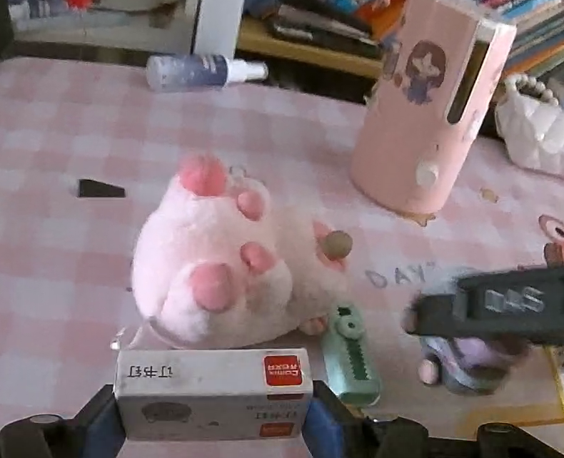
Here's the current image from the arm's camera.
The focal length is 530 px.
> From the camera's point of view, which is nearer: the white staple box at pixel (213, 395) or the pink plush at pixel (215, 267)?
the white staple box
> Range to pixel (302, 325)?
273 millimeters
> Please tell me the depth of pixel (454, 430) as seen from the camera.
262 millimeters
